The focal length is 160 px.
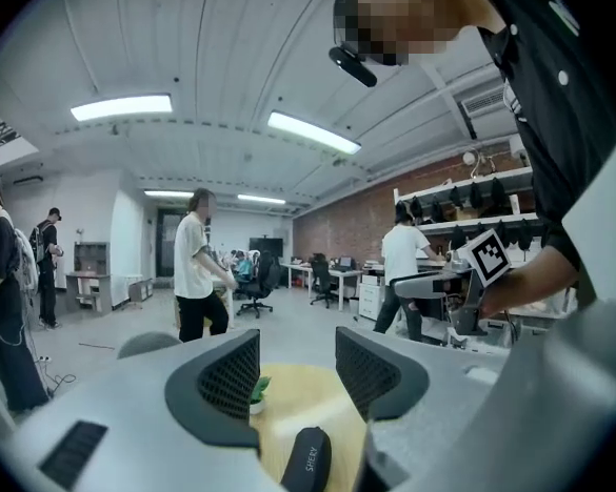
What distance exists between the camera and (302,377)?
0.425 metres

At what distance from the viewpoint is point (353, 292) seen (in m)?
3.577

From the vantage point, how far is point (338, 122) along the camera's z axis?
1885mm

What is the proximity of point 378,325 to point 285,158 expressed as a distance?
121.91 inches

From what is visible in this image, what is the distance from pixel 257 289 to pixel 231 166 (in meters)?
2.553

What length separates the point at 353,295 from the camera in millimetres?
3569

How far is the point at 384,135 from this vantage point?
6.792ft

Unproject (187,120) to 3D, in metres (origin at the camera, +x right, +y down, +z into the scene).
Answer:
(-1.596, -1.730, 1.494)

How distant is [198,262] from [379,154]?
3214 mm

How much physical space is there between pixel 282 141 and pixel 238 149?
81.2 centimetres

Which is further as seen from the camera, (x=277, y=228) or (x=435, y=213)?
(x=277, y=228)

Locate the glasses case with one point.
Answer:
(308, 463)

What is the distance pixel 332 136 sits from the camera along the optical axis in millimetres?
1711

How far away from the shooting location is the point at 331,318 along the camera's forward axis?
2719 millimetres

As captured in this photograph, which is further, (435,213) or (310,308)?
(310,308)

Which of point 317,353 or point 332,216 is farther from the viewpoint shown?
point 332,216

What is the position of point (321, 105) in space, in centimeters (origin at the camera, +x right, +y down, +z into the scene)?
(18.8, -173.0, 159.5)

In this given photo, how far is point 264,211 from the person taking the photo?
17.890ft
